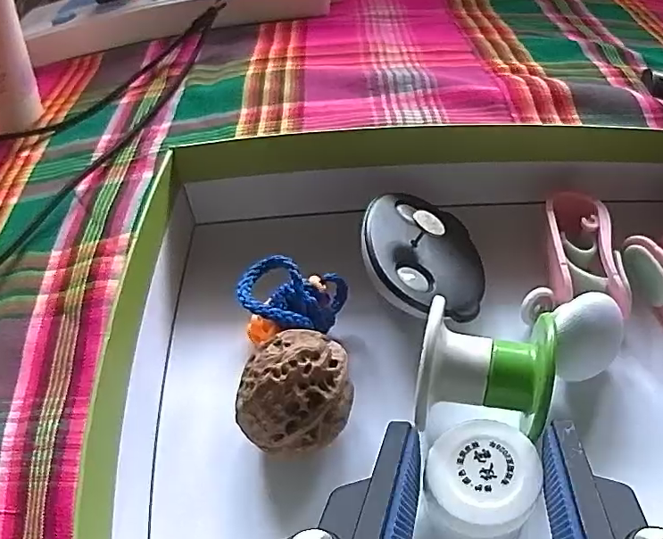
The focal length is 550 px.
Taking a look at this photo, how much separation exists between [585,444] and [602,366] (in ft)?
0.07

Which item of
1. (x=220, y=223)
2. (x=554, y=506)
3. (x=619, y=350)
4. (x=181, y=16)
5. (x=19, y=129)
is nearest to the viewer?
(x=554, y=506)

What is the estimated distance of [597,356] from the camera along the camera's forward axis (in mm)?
133

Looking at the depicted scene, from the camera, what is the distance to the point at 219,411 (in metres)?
0.15

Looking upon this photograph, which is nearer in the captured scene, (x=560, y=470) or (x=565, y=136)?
(x=560, y=470)

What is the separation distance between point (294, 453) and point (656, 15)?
16.47 inches

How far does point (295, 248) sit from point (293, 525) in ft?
0.31

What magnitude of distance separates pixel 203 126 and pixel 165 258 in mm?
104

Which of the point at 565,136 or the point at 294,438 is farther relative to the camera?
the point at 565,136

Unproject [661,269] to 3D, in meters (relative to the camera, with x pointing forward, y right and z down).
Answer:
(0.146, 0.100, -0.001)

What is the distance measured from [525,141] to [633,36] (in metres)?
0.23

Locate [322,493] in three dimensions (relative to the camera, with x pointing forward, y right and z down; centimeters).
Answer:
(13.0, -0.4, 5.5)

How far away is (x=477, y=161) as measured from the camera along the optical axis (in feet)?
0.59

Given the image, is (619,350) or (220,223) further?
(220,223)

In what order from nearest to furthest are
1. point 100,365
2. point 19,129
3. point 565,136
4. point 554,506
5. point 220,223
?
point 554,506 → point 100,365 → point 565,136 → point 220,223 → point 19,129

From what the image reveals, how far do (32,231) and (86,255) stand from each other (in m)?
0.04

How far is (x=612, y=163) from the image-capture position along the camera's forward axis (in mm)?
177

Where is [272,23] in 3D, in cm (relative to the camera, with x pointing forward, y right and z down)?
(33.1, -4.5, -15.7)

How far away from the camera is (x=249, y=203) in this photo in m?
0.19

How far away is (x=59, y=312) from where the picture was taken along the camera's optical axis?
183mm

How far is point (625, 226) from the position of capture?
7.15 inches

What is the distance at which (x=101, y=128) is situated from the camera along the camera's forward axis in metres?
0.27

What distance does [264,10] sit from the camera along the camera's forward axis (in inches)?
12.98
